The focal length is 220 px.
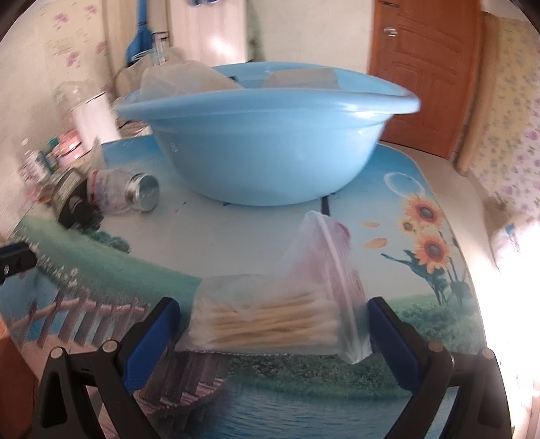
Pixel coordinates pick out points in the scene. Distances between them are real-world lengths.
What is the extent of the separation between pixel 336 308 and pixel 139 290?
0.121 m

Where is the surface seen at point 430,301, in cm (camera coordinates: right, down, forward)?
(10.4, 5.1, 11.0)

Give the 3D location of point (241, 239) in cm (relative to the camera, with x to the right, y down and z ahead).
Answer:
(-1.9, 1.3, 15.2)

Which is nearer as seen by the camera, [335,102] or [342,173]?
[335,102]

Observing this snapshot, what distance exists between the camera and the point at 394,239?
149 millimetres

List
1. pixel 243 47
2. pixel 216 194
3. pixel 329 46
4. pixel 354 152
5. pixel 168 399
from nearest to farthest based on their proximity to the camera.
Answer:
1. pixel 168 399
2. pixel 354 152
3. pixel 216 194
4. pixel 243 47
5. pixel 329 46

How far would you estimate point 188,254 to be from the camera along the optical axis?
14.2cm

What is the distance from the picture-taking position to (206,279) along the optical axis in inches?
5.04

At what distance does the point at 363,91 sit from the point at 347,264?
19.4 cm

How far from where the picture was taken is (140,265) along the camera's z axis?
134 millimetres

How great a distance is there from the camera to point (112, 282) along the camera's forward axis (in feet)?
0.405

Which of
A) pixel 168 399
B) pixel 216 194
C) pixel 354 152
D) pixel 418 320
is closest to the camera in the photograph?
pixel 168 399

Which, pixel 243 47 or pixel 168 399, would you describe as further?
pixel 243 47

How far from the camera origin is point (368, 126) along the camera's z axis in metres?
0.118

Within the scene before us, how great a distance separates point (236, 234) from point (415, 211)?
15.8cm

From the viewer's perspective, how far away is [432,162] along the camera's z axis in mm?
1352

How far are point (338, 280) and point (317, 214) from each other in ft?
0.194

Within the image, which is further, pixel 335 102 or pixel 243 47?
pixel 243 47

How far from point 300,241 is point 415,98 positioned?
0.129 metres

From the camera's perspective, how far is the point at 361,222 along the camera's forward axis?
16.2 centimetres

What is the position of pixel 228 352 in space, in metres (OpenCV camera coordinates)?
(-0.021, 0.066, 0.096)

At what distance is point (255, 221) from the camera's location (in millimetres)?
164

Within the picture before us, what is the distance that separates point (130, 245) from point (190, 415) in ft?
0.422
